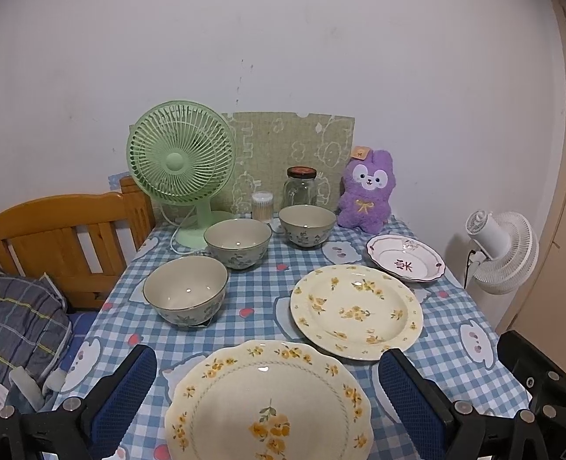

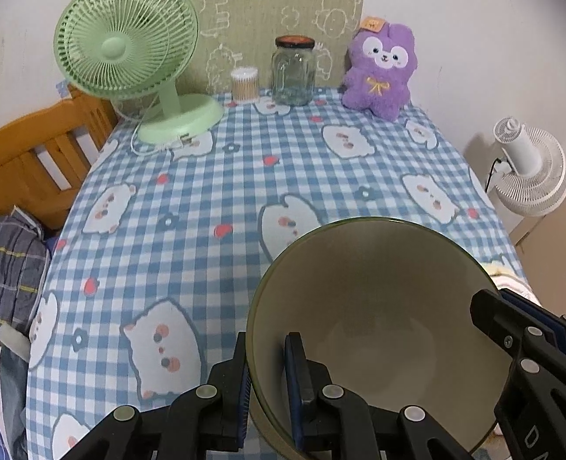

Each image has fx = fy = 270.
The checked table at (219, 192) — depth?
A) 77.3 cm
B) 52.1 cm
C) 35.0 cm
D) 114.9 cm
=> C
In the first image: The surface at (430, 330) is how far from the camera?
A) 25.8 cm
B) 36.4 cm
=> B
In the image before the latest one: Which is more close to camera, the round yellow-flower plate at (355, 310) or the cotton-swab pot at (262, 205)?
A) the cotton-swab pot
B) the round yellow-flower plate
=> B
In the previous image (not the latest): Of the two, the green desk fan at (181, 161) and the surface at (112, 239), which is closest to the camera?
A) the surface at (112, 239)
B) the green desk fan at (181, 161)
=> B
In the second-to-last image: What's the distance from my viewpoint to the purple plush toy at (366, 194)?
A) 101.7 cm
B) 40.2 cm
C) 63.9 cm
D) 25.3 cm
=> C
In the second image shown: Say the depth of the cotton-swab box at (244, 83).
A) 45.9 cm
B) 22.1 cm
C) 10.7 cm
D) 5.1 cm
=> A
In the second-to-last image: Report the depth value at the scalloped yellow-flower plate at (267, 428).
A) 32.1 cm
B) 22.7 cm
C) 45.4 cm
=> B
